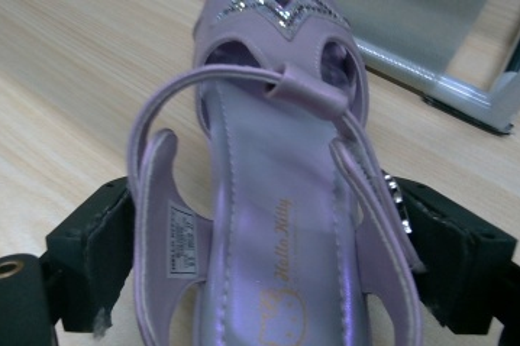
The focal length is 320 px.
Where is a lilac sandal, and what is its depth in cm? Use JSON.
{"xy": [302, 246], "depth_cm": 10.4}
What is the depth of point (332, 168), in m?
0.12
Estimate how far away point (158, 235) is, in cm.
7.7
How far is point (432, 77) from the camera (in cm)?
14.4
